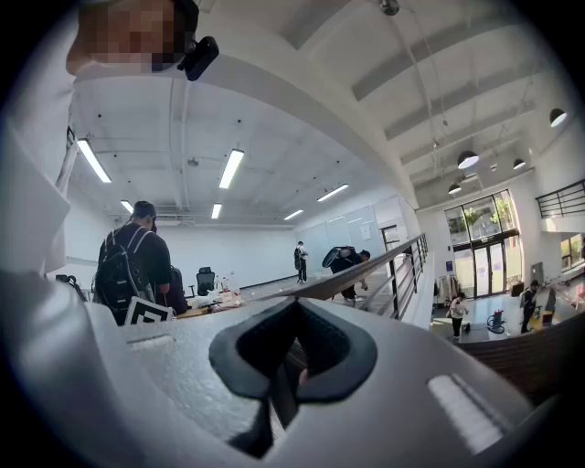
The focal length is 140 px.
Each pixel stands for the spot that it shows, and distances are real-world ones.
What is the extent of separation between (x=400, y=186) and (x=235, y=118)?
352.8 centimetres

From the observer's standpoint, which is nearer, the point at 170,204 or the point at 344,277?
the point at 344,277

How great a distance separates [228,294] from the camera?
4.816 feet

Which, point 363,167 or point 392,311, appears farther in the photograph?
point 363,167

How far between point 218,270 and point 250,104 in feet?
16.837

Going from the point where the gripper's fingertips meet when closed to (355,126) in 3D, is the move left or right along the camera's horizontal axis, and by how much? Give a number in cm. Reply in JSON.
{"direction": "right", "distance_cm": 58.2}

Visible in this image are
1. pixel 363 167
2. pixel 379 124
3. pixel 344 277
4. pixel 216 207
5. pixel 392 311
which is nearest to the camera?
pixel 344 277

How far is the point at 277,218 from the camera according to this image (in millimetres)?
6315

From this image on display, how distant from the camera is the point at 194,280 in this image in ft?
13.622

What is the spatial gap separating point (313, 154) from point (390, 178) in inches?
83.64

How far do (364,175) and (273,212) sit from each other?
400.8cm

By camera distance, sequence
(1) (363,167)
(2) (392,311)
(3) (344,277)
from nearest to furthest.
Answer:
(3) (344,277), (2) (392,311), (1) (363,167)

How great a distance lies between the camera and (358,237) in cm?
453.8

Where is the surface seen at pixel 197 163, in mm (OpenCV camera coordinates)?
(-1623, -1104, 1856)

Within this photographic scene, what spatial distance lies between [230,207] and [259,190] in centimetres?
145.2

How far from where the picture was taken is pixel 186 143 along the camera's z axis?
83.82 inches

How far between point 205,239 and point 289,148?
14.136 ft

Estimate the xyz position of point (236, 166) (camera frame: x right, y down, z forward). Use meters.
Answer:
(-1.045, -1.100, 2.159)

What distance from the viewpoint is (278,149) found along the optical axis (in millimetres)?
3035

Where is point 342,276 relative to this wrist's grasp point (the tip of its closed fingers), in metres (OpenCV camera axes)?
(0.222, 0.165, 0.506)

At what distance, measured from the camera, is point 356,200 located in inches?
182.93

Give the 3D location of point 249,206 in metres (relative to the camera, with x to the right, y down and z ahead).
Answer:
(-1.962, -1.016, 5.596)

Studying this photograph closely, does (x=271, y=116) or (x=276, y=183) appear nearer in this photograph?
(x=271, y=116)

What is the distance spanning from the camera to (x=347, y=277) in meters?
0.627

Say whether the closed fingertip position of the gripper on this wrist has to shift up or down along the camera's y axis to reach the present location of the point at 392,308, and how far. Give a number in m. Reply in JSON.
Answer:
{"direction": "down", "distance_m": 0.723}

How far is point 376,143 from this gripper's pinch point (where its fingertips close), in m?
2.206

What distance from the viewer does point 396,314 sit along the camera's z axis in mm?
1019
